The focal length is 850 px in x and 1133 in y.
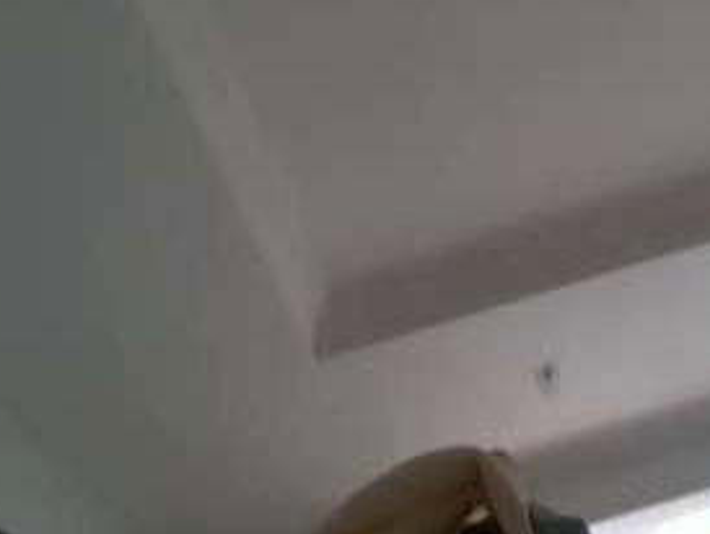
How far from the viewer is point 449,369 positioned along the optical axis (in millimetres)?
2776

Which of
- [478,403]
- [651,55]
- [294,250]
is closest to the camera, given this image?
[651,55]

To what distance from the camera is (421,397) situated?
2891mm

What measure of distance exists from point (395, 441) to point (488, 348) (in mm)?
494

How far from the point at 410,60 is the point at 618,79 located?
566 mm

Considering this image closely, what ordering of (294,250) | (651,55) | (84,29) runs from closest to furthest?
(84,29), (651,55), (294,250)

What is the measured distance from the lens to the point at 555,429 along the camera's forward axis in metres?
3.137

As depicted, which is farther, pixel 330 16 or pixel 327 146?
pixel 327 146

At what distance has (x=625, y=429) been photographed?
3.199 metres

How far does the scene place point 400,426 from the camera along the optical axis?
2.999 meters

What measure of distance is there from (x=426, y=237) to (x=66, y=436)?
4.128ft

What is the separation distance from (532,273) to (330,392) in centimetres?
73.1

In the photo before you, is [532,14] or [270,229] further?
[270,229]

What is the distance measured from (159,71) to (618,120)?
3.964ft

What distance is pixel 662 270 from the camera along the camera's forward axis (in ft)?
8.357

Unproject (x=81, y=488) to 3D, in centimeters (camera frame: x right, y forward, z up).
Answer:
(-92.8, 304.9, -57.4)

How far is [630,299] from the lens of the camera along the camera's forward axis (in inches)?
103.65

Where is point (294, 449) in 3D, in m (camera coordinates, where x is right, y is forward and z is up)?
(-0.202, 3.026, -0.484)

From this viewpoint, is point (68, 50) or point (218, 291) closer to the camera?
point (68, 50)

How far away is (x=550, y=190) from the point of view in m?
2.438

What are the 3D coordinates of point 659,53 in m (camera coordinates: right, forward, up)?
(0.796, 2.111, 0.419)

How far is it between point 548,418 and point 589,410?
6.31 inches

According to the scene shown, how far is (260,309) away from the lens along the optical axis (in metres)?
2.476
